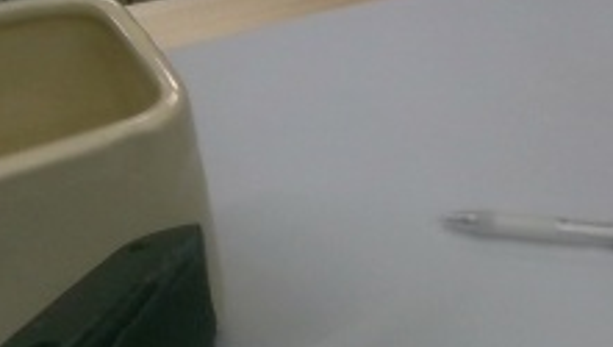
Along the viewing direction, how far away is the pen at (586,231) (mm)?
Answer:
271 mm
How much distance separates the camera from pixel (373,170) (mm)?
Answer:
309 mm
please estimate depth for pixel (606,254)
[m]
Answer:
0.266 m
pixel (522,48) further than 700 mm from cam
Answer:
no
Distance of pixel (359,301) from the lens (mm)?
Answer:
251 mm
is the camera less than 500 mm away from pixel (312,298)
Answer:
yes
